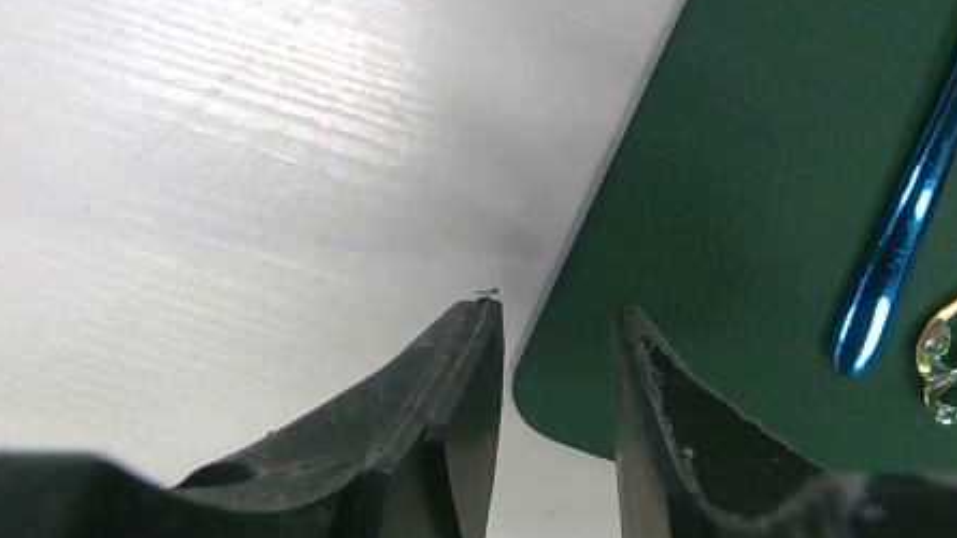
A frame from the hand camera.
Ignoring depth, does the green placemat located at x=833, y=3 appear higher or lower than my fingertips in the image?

Higher

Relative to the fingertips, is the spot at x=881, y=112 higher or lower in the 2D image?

Higher

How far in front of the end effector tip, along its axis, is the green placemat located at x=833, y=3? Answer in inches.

1.7 in

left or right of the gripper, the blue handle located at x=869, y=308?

Right

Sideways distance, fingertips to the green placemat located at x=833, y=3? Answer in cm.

Right: 4.8 cm

